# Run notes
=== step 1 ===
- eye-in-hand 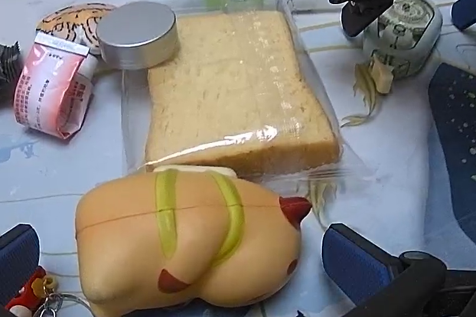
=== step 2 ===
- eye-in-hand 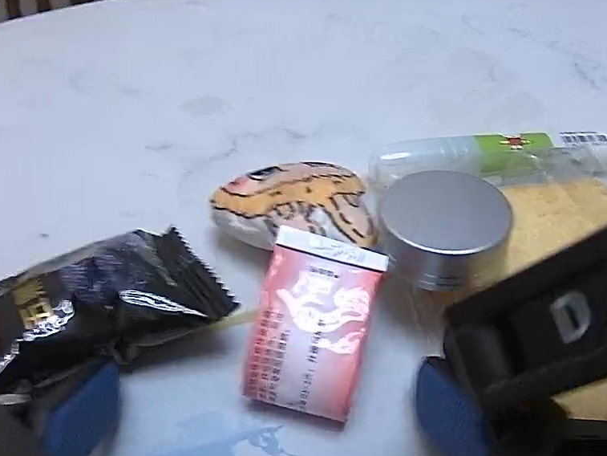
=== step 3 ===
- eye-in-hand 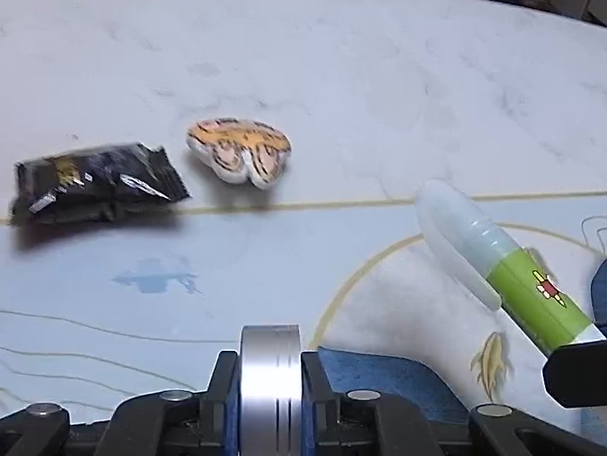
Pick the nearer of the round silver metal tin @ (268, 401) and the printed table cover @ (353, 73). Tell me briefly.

Pretty sure it's the round silver metal tin.

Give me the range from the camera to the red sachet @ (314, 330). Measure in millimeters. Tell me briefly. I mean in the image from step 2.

It's roughly 148 millimeters from the lens.

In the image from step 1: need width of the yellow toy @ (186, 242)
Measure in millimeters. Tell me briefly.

Close to 43 millimeters.

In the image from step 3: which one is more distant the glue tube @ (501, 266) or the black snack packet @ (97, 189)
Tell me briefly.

The black snack packet is deeper.

